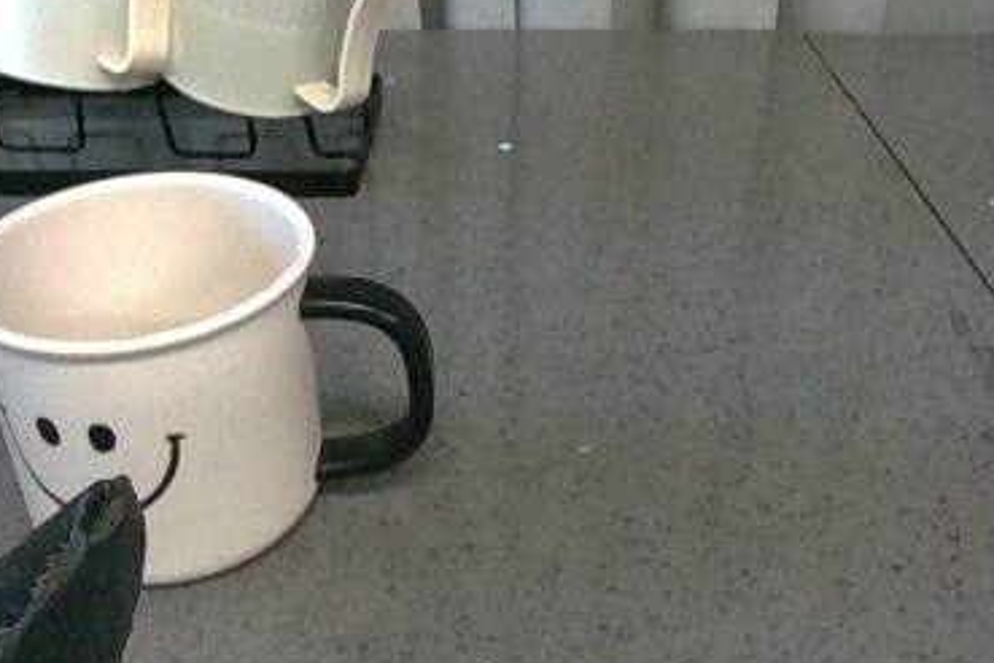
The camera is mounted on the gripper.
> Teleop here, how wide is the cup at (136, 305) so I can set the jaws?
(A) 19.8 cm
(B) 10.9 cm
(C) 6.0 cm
B
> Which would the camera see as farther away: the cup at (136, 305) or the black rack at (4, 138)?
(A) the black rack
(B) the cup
A
